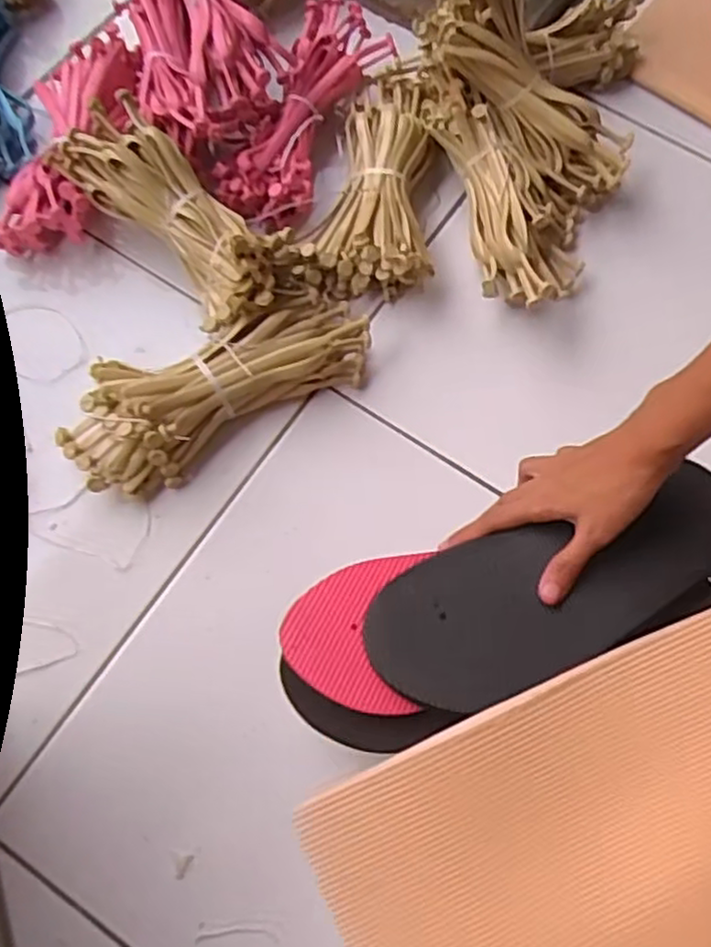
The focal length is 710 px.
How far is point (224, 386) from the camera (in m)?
0.530
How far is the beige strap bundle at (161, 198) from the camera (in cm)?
56.0
